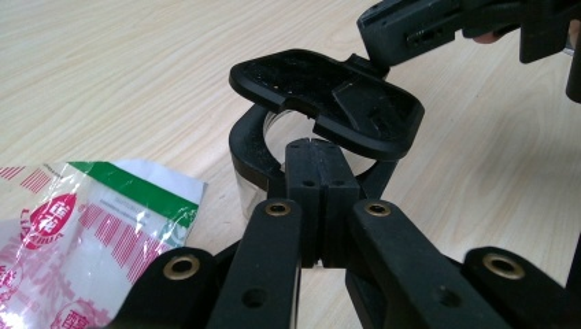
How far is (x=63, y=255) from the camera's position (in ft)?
0.451

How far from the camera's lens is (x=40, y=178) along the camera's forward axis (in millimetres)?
147

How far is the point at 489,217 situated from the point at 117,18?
410mm

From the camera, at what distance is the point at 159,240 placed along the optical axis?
0.134 m

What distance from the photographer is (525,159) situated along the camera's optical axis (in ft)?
0.803

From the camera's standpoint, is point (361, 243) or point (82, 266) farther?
point (82, 266)

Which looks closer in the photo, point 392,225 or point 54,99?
point 392,225

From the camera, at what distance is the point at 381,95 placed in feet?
0.463

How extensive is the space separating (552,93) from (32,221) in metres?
0.428

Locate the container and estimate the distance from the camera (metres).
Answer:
(254,155), 0.124 metres

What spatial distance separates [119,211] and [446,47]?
1.159 feet

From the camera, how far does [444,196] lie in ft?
0.724

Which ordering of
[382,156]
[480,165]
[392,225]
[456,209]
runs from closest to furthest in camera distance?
1. [392,225]
2. [382,156]
3. [456,209]
4. [480,165]

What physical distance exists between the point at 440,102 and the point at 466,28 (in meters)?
0.160

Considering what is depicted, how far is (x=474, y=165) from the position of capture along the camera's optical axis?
239mm

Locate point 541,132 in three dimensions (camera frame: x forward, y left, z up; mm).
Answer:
(264, -225, 29)

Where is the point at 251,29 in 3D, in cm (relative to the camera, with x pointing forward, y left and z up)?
(33.1, 4.3, 15.1)

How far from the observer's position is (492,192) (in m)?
0.225
